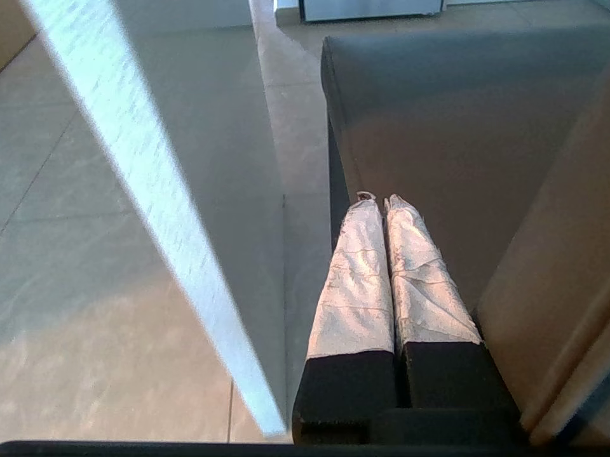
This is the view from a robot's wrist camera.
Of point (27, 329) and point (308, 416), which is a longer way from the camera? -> Point (27, 329).
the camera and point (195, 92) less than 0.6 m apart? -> Yes.
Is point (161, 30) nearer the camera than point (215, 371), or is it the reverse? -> Point (161, 30).
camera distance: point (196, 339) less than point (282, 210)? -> Yes.
